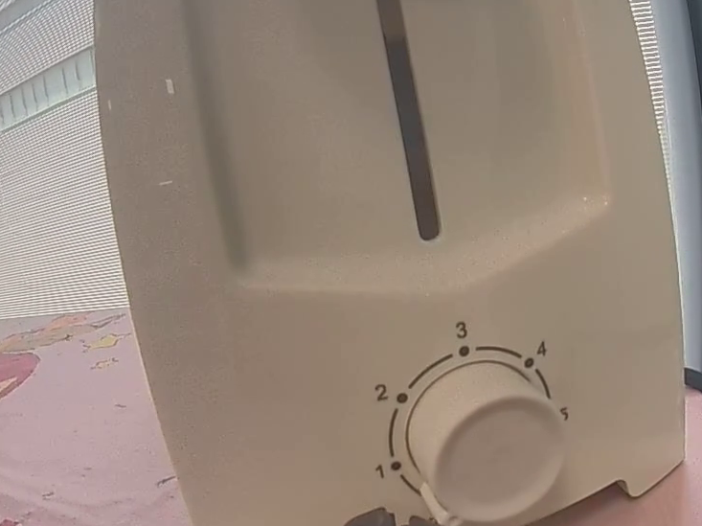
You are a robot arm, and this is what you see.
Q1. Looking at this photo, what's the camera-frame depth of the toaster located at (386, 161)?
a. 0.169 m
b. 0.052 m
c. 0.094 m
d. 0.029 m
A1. c

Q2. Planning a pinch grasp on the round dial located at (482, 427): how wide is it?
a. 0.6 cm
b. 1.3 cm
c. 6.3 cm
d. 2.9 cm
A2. d

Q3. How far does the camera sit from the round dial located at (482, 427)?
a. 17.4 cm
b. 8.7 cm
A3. b

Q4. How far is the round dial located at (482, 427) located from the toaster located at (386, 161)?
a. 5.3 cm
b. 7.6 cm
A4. a

